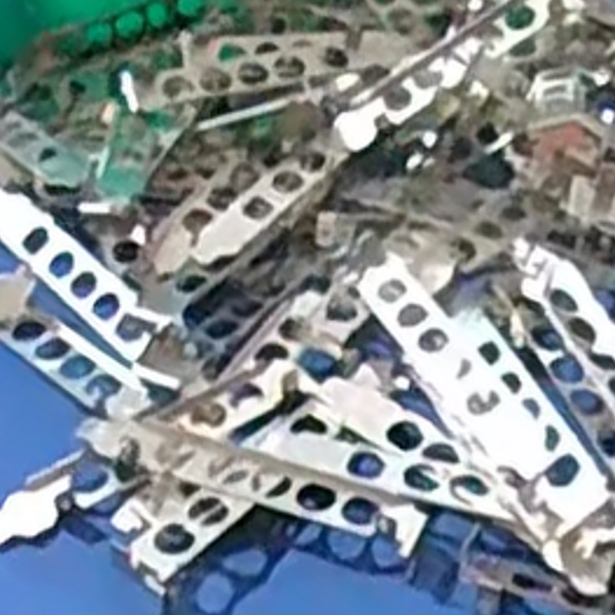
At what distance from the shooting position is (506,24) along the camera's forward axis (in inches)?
23.73

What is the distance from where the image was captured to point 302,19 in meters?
0.65

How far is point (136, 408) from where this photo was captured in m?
0.52

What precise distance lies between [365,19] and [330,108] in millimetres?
62

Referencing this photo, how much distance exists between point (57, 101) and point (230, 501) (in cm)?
23.6

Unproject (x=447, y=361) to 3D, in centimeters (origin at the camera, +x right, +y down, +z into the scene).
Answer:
(4.9, 1.9, 52.2)

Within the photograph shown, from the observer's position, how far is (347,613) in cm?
46.5

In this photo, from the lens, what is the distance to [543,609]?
18.12 inches

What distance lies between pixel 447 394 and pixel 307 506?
64mm

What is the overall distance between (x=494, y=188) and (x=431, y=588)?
191 mm

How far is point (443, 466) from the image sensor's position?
49.3cm

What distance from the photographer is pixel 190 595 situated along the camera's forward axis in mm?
469

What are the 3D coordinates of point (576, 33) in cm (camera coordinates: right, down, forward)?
(11.1, -11.3, 61.0)

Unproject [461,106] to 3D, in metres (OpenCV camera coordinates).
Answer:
(0.064, -0.083, 0.609)

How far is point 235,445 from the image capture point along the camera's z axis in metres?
0.51

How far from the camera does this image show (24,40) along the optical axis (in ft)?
2.23

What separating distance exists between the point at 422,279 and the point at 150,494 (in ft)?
0.44

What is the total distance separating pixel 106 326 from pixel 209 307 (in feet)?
0.13
